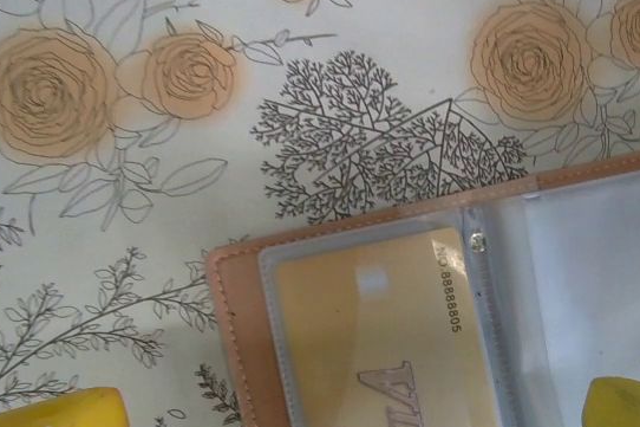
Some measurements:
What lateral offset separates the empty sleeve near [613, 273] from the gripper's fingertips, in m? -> right: 0.080 m
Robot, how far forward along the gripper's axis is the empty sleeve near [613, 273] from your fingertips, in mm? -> 52 mm
